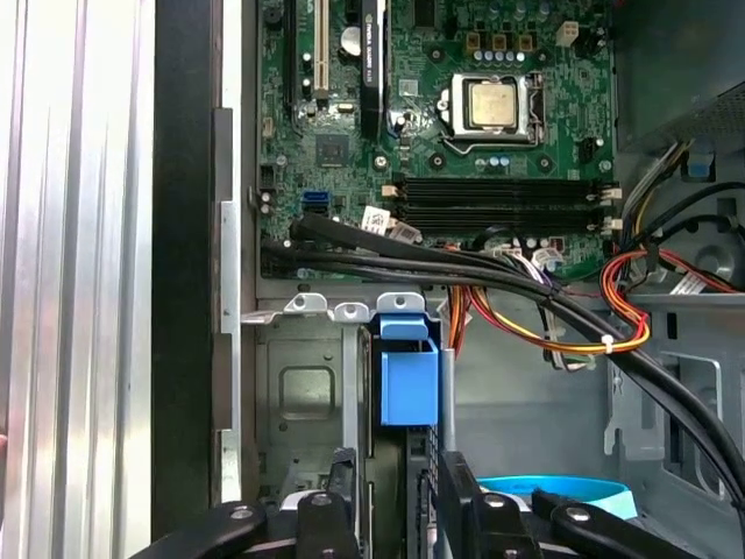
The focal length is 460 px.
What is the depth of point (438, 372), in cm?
17.3
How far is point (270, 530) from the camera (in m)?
0.103
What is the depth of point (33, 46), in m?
0.316
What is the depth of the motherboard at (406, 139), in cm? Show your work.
Actual span ≈ 24.2 cm
Edge pixels: (260, 139), (611, 139)
Apparent span = 611 - 260 = 351 px
Distance = focal length × actual span / apparent span = 460 × 24.2 / 351 = 31.7 cm
